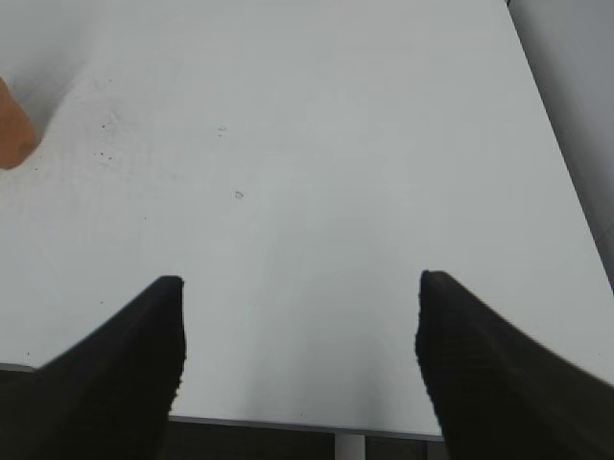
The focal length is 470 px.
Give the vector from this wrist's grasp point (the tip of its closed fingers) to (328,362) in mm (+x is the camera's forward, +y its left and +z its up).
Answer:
(210, -15, -80)

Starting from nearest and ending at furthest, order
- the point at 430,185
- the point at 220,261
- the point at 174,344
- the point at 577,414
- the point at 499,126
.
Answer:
the point at 577,414 < the point at 174,344 < the point at 220,261 < the point at 430,185 < the point at 499,126

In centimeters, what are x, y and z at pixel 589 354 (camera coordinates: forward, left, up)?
(34.7, -20.5, -10.4)

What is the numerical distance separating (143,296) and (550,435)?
0.080m

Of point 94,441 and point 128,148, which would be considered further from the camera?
point 128,148

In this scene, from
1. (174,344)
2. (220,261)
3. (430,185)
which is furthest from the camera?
(430,185)

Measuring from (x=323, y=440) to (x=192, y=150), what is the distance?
270 mm

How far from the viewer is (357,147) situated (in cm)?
45.8

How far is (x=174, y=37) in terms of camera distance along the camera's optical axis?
0.536 m

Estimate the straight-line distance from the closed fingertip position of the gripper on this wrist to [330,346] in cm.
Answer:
22.9

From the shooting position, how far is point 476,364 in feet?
0.284

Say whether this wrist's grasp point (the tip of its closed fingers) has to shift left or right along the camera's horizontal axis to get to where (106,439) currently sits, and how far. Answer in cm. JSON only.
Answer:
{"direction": "left", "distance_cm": 3.1}

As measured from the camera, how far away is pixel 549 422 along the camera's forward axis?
62 mm

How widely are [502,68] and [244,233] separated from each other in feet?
1.202

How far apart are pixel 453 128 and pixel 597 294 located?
0.659 feet

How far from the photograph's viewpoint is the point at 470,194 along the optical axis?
431mm

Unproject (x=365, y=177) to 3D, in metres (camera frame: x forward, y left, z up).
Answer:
(0.435, -0.052, 0.032)

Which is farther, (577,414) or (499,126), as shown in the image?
(499,126)

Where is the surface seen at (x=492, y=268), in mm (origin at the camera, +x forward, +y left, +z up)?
(385, -149, -46)

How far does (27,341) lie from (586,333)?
0.402 m

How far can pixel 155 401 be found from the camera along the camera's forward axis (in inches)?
3.86

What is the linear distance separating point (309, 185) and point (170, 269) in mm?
141

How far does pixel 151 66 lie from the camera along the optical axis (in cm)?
50.4

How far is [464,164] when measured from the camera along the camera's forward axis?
45.3 cm

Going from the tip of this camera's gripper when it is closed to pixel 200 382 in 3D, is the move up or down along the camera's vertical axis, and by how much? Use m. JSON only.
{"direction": "down", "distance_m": 0.089}

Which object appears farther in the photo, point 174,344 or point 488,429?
point 174,344

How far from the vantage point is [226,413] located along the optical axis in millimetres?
307
